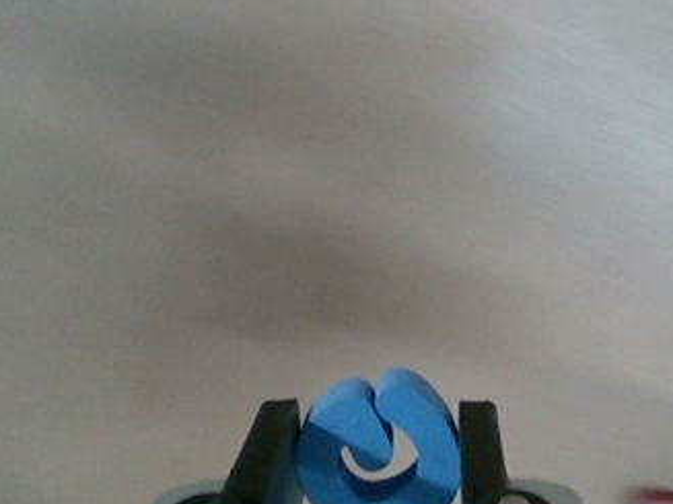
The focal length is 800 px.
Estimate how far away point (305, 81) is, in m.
0.222
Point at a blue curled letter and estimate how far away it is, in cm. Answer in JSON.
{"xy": [355, 414], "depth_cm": 14.5}
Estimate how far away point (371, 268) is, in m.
0.227
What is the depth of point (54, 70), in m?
0.222
